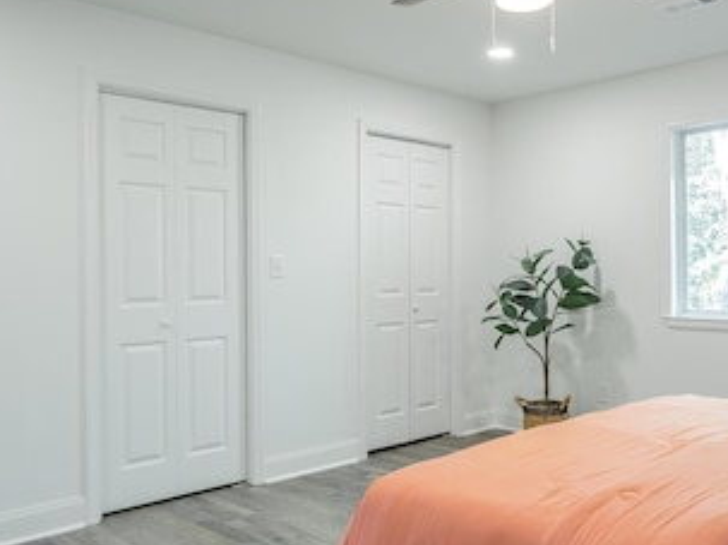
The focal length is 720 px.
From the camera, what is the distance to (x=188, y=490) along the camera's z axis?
4129 millimetres

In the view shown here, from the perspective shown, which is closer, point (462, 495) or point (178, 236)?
point (462, 495)

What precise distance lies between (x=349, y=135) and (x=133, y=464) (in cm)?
226

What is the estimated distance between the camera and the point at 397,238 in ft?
16.4

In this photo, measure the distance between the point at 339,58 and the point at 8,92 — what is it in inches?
68.1

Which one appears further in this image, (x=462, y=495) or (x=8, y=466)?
(x=8, y=466)

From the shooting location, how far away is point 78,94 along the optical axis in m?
3.81

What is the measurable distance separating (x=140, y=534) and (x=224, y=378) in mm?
957

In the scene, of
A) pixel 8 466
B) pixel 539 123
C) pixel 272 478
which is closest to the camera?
pixel 8 466

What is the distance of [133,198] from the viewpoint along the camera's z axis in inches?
158

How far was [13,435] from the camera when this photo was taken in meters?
3.62

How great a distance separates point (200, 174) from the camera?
4.20 m

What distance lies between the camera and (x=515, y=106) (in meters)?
5.27

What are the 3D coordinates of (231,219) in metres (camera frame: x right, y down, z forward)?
(-0.69, -0.29, 4.30)

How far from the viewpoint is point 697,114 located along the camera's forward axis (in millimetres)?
4071

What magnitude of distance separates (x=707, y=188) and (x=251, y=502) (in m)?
3.20

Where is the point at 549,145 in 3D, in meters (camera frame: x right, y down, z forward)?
(1.33, -0.91, 4.99)

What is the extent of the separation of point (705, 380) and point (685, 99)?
173cm

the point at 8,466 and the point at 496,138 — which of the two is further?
the point at 496,138

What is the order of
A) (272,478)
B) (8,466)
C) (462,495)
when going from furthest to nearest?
(272,478) > (8,466) > (462,495)

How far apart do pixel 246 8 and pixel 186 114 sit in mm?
709

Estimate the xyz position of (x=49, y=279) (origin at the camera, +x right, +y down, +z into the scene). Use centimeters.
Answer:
(-140, 4, 372)

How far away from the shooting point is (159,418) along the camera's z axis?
4.05 m
